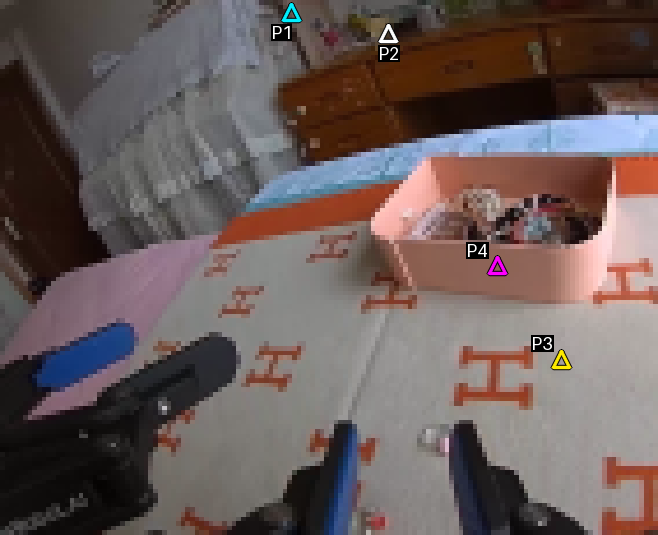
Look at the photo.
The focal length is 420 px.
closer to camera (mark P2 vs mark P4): mark P4
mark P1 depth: 1362 mm
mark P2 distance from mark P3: 1481 mm
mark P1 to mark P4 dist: 1491 mm
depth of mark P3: 209 mm
